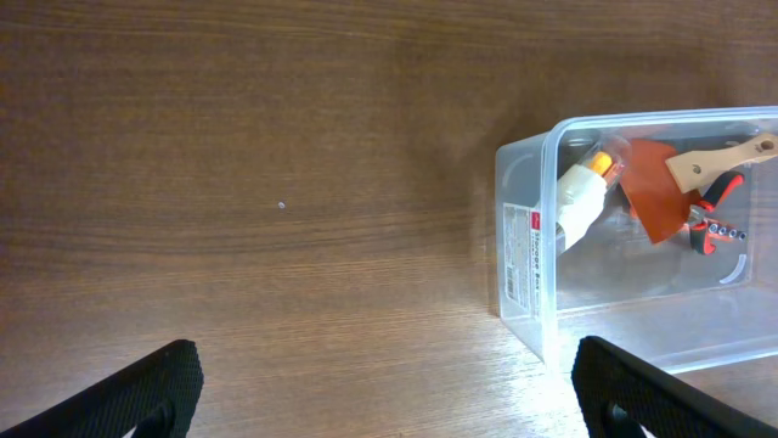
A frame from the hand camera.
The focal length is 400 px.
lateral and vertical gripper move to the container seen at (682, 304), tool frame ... Right 0.30 m, then down 0.18 m.
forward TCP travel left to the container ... 0.25 m.
